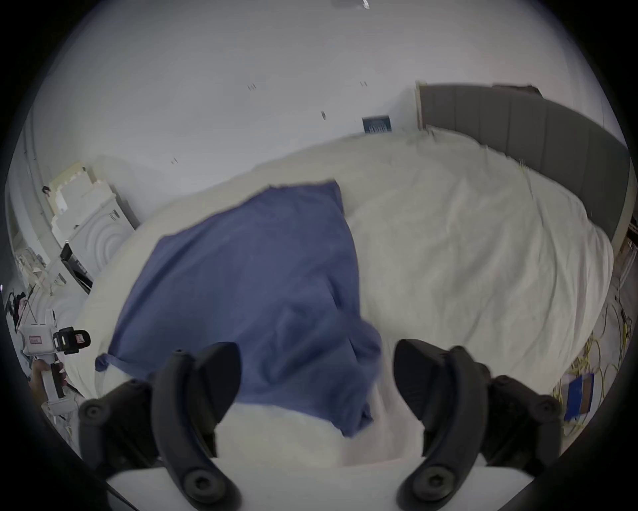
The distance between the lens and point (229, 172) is 102.4 cm.
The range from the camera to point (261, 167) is 91.1 cm.
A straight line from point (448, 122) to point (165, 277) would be 124.0 cm long.
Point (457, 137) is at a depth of 55.8 cm.
